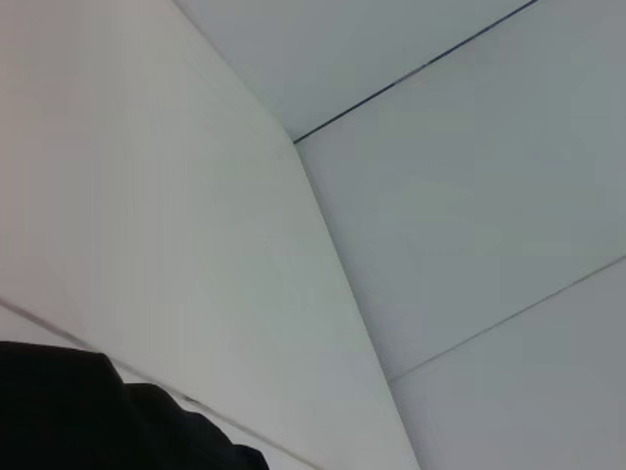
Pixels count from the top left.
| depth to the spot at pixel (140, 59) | 0.809 m |
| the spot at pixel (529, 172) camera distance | 1.065 m |
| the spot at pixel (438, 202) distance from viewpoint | 1.110 m |
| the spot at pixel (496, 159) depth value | 1.095 m |
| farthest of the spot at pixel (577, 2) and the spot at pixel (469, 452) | the spot at pixel (577, 2) |
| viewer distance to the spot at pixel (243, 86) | 1.131 m |
